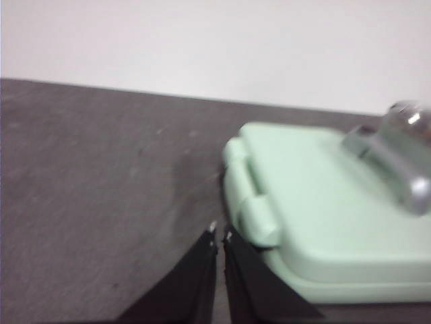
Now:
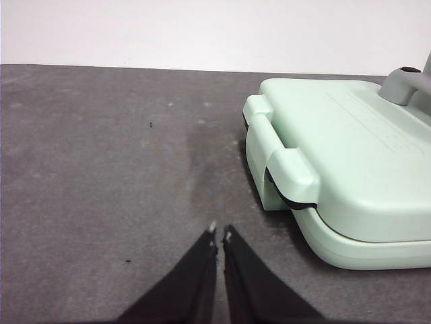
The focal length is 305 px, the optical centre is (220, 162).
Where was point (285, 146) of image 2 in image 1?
[258, 191]
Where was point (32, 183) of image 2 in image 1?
[31, 206]
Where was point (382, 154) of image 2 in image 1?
[332, 207]
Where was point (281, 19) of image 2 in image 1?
[265, 58]
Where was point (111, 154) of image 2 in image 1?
[103, 181]
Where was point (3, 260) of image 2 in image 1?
[6, 279]
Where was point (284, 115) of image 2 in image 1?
[258, 162]
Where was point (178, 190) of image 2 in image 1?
[162, 220]
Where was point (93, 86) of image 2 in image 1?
[87, 107]
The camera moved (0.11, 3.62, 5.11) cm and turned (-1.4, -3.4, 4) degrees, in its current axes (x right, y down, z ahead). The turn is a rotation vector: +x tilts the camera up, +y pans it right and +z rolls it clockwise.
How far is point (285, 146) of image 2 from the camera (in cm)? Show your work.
Match in image 1: (258, 191)
Lens distortion: small
Without the rotation = (258, 191) rotated by (1.4, 3.4, -4) degrees = (278, 180)
Parallax in y = 180 - 146 = 34 px
Pixels from centre = 180 - 162 = 18 px
Depth = (focal length * move down - pixels from centre * move ahead) / parallax = (305 * 3.62 - 18 * 5.11) / 34 = (1104.1 - 91.98) / 34 = 1012.12 / 34 = 29.8 cm
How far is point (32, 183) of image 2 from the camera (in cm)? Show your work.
Match in image 1: (31, 206)
Lens distortion: small
Without the rotation = (31, 206) rotated by (1.4, 3.4, -4) degrees = (59, 209)
Parallax in x = 59 - 32 = 27 px
Pixels from centre = 59 - 220 = -161 px
Depth = (focal length * move right - pixels from centre * move ahead) / parallax = (305 * 0.11 - (-161) * 5.11) / 27 = (33.55 - (-822.71)) / 27 = 856.26 / 27 = 31.7 cm
